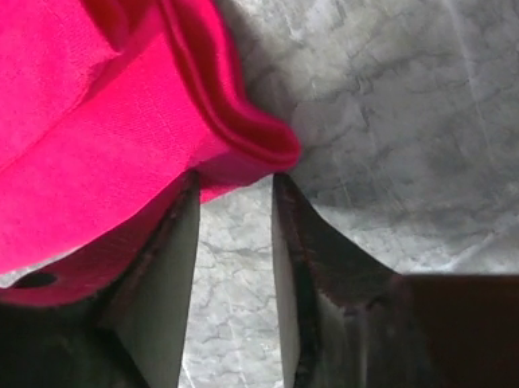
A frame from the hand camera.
Left or right: where is the fabric near (24,63) relative to the jaws? Format: JSON
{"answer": "left"}
What is the depth gap between the gripper fingertips and the fabric near (24,63), along the approach direction only, in mm? Format: JSON
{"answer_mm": 30}
